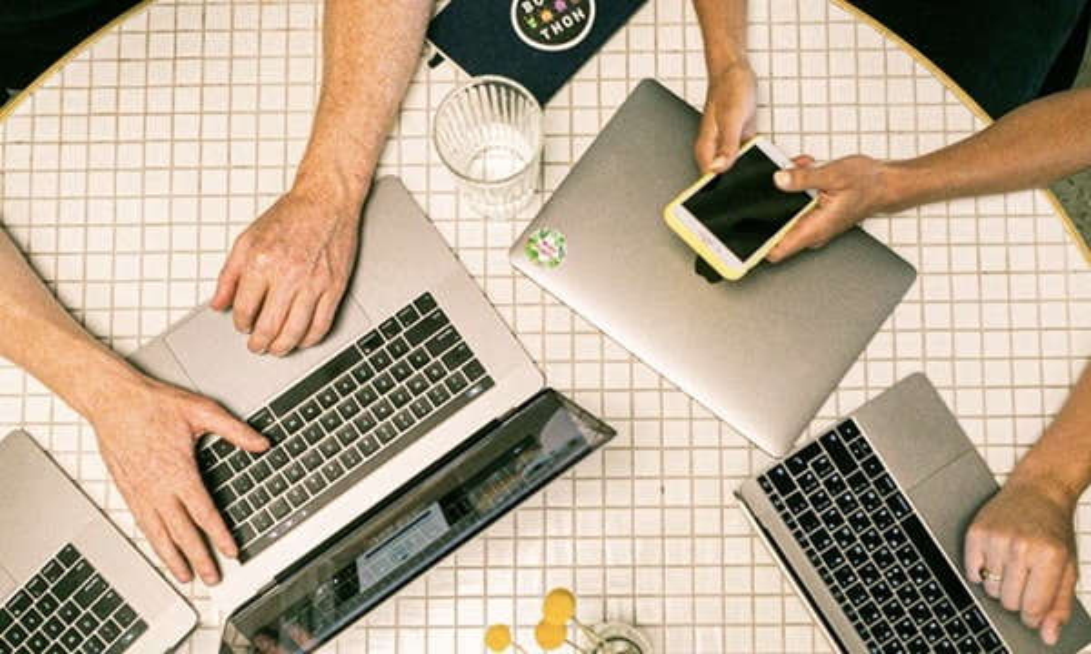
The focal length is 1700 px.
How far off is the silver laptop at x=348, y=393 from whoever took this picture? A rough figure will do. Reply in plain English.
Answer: The camera's distance to the silver laptop at x=348, y=393 comes out to 5 feet.
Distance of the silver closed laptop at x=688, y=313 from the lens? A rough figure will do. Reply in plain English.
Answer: In camera coordinates, the silver closed laptop at x=688, y=313 has a depth of 5 feet.
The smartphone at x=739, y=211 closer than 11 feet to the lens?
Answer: Yes.
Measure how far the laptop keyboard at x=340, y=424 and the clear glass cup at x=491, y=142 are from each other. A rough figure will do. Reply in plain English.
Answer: The 3D distance between the laptop keyboard at x=340, y=424 and the clear glass cup at x=491, y=142 comes to 1 foot.
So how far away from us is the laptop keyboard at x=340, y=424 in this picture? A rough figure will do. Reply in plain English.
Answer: The scene depth at the laptop keyboard at x=340, y=424 is 5 feet.
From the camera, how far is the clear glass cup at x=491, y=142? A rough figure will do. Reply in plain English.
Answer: The clear glass cup at x=491, y=142 has a depth from the camera of 5 feet.
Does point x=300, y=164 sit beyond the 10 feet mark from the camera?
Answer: No.
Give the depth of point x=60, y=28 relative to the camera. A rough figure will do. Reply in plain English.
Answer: The distance between the lens and point x=60, y=28 is 6 feet.
